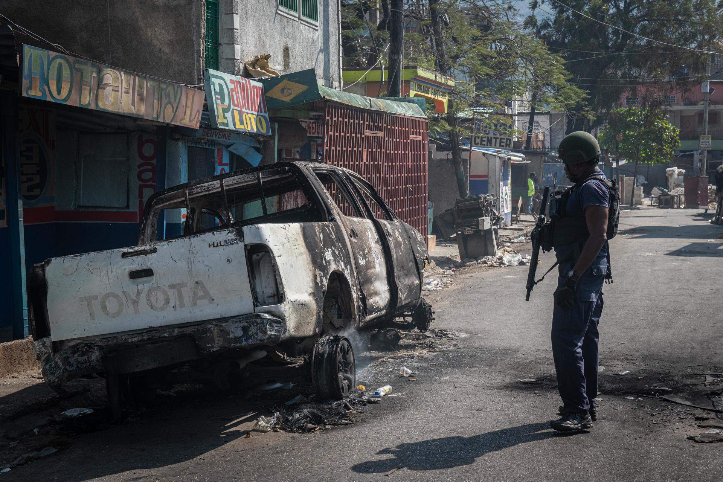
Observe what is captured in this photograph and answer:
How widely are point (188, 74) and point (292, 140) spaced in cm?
248

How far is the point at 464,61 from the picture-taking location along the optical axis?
21.2 m

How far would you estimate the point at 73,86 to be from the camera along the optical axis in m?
6.59

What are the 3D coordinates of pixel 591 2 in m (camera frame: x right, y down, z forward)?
(13.86, -14.38, 43.38)

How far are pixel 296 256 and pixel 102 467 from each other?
5.77ft

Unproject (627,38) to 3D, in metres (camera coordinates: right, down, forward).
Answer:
(16.02, -12.17, 43.34)

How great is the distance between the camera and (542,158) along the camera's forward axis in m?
36.5

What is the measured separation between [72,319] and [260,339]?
4.42ft

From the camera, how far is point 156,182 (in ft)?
31.3

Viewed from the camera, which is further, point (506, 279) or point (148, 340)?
point (506, 279)

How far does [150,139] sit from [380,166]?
6018mm

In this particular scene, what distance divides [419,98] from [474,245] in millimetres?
3488

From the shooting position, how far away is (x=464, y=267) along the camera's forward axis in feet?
50.3

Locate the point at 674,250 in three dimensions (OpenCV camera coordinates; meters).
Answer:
(7.12, 0.23, 16.39)

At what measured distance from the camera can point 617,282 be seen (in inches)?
460

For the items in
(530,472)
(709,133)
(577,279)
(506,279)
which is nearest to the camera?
(530,472)

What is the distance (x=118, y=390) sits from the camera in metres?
5.03

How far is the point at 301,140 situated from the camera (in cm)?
1226

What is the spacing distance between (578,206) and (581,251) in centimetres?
29

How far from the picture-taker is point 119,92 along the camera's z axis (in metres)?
7.19

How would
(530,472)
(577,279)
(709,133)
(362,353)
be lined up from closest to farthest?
(530,472) < (577,279) < (362,353) < (709,133)

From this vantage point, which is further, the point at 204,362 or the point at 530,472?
the point at 204,362

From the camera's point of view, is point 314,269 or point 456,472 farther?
point 314,269
